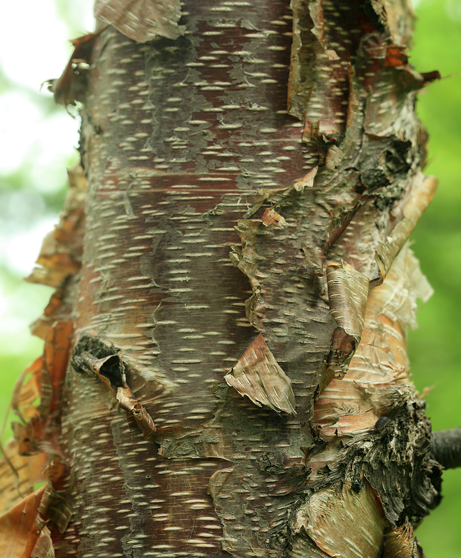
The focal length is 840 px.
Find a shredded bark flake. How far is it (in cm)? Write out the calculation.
Pixel: (345, 313)
Edge pixels: (341, 378), (348, 264)
Span in pixels = sqrt((348 - 341)^2 + (378 - 264)^2) = 114 px
Physical span: about 6.2 cm
Distance from the camera = focal length * physical span / span in pixels = 840 * 6.2 / 114 = 45.7 cm
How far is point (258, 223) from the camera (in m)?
0.469
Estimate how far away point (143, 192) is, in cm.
48.8
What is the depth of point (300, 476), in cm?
44.3
